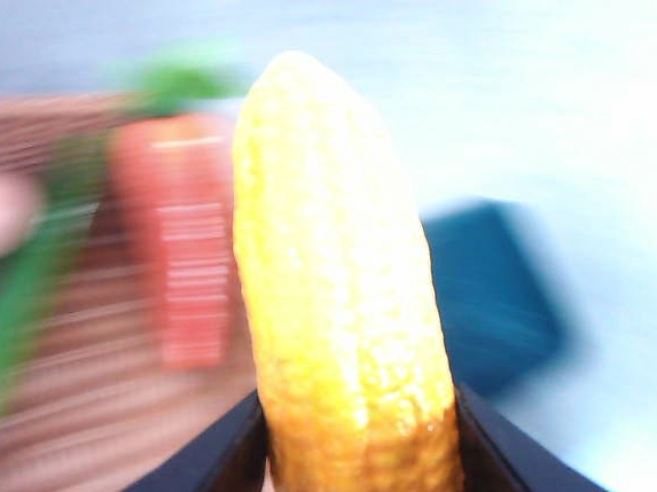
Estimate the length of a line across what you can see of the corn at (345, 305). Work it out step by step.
Actual size ≈ 3.9 cm
Edge pixels: (248, 321), (434, 291)
Size in pixels = √((434 − 248)² + (321 − 291)²) = 188 px
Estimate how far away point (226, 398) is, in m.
0.302
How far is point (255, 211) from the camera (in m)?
0.100
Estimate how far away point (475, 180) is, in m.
0.480
